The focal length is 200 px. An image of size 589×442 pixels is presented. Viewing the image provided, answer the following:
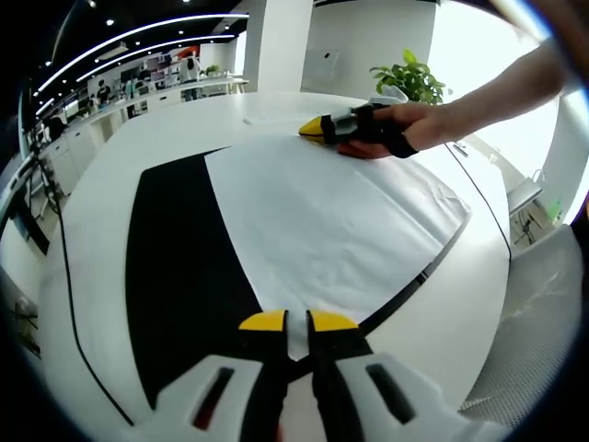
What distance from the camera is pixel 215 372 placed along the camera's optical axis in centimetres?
5.1

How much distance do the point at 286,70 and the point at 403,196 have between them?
2954 millimetres

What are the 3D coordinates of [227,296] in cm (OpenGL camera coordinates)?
(-5.0, -5.4, -12.7)

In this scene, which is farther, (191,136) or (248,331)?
(191,136)

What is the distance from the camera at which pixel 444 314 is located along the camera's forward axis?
0.409 ft

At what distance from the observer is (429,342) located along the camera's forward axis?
10.8 centimetres

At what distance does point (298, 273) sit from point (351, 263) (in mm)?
45

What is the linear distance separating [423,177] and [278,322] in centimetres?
33.3

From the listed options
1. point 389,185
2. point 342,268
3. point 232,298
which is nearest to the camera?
point 232,298

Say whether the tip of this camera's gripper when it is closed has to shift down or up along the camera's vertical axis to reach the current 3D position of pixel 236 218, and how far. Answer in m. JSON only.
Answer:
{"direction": "up", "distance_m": 0.061}

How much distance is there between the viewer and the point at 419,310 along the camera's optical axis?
12.9 centimetres

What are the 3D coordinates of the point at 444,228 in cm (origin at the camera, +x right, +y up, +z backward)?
(18.5, -1.0, -19.4)

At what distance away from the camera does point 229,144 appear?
31.1cm

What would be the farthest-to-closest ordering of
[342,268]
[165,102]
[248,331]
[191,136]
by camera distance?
[165,102] > [191,136] > [342,268] > [248,331]

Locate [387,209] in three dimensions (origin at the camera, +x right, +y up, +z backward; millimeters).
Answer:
(105, 14, -208)

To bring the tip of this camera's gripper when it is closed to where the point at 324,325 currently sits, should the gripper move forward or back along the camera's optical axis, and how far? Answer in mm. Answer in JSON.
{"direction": "back", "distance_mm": 26}

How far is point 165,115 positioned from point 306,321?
0.77 meters

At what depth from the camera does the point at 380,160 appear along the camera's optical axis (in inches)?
12.01

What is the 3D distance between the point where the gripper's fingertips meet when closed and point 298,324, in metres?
0.01

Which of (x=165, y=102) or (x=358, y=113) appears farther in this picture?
(x=165, y=102)

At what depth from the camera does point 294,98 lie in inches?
28.71

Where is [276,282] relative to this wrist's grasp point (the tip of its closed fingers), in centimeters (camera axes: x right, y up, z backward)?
(-1.9, 1.3, -2.3)

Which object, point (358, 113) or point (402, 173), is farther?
point (402, 173)

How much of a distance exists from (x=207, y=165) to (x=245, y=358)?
257 mm

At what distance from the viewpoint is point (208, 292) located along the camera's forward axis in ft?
0.41

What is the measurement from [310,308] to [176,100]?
235.3 centimetres

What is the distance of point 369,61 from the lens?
193.1 cm
